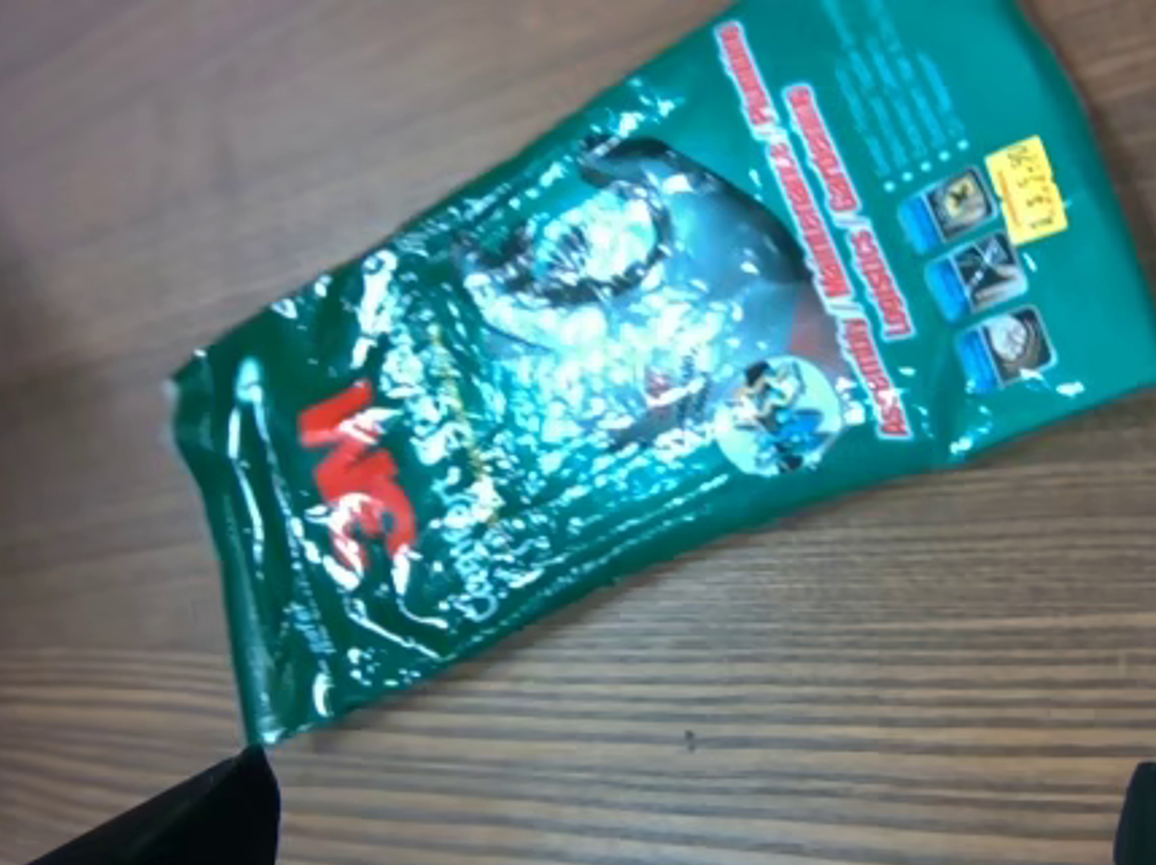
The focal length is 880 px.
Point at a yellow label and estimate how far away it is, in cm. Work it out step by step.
Position in the image: (1019, 165)
Edge pixels: (1012, 147), (1042, 237)
Apparent span = √((1042 - 1012)² + (237 - 147)²) = 95 px
Physical span ≈ 2.1 cm
Depth = focal length × physical span / apparent span = 880 × 2.1 / 95 = 19.5 cm
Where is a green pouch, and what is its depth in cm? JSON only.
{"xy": [780, 286], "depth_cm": 21.3}
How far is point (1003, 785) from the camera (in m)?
0.201
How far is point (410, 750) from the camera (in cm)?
27.3
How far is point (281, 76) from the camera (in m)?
0.317
